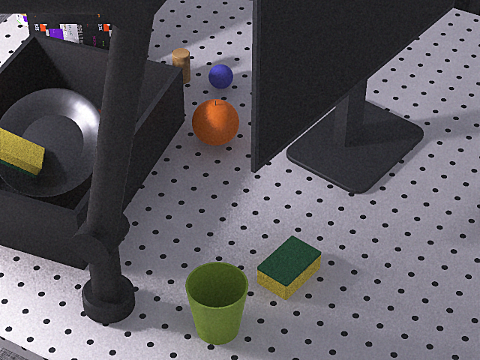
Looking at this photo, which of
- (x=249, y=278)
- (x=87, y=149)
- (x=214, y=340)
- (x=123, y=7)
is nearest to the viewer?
(x=123, y=7)

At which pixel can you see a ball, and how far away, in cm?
(220, 76), 201.5 cm

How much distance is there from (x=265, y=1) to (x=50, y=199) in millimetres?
571

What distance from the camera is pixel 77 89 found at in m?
2.02

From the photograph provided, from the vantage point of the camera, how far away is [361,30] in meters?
1.74

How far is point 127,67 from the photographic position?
4.214ft

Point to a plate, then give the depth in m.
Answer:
(59, 136), 1.830 m

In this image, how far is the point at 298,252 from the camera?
168.1cm

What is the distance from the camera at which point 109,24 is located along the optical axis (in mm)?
2037

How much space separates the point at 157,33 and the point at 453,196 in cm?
71.4

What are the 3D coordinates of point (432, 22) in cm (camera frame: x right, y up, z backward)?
(34.8, 28.5, -194.9)

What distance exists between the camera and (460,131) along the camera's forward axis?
6.418 feet

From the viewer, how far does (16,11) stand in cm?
127.5

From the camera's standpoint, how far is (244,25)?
220.3 centimetres

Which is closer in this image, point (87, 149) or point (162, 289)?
point (162, 289)

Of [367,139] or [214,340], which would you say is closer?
[214,340]

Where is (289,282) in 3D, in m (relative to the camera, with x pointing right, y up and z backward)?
(0.076, -0.155, -1.636)

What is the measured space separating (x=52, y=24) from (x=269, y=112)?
0.61 metres

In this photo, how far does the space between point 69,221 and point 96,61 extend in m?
0.42
